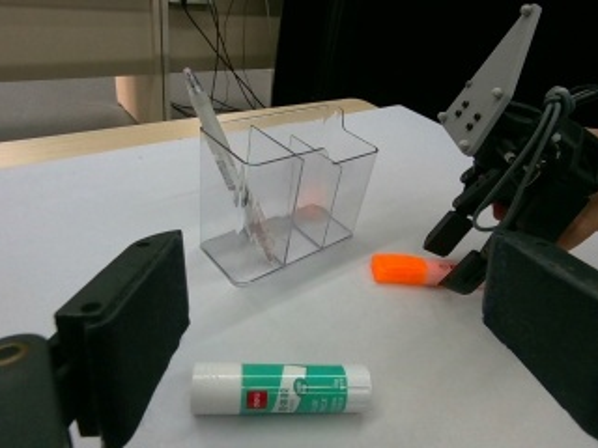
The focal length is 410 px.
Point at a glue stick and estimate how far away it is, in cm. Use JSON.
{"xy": [281, 389], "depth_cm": 21.1}
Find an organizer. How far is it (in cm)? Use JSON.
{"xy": [286, 191], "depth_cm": 26.9}
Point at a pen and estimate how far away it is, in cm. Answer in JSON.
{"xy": [221, 163], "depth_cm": 26.2}
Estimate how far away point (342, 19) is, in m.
1.315
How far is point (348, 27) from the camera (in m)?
1.340
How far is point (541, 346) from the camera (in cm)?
7.7
